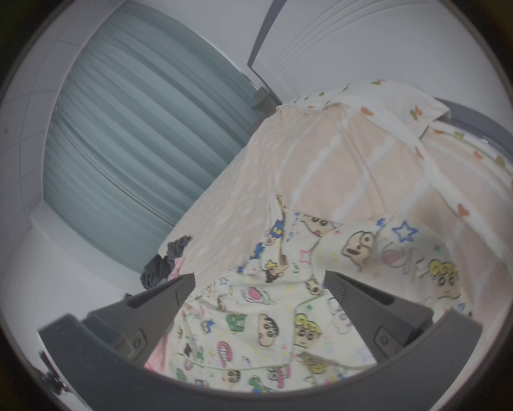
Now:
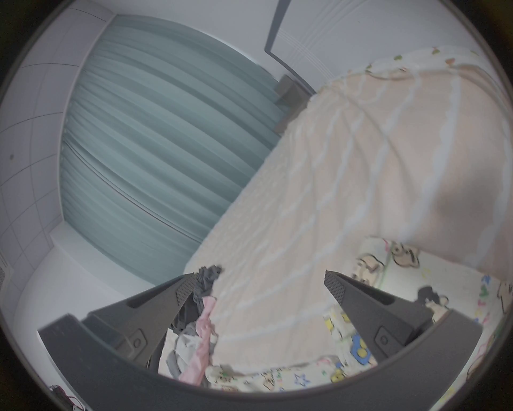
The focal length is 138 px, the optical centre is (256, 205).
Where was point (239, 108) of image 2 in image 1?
[220, 109]
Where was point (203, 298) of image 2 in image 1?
[175, 259]
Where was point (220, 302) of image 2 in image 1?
[187, 259]
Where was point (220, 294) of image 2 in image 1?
[188, 253]
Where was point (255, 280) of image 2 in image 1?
[210, 236]
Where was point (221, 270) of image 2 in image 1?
[190, 238]
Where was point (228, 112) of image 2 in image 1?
[210, 111]
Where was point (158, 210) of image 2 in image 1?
[138, 193]
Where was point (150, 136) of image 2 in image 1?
[139, 124]
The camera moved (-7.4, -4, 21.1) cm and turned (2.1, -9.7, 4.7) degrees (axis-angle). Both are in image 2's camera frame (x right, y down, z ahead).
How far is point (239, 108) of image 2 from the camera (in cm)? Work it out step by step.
Match in image 1: (220, 109)
Lens distortion: too large to triangulate
Estimated depth ≈ 101.2 cm
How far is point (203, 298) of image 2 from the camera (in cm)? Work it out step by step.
Match in image 1: (175, 259)
Lens distortion: too large to triangulate
Estimated depth ≈ 47.5 cm
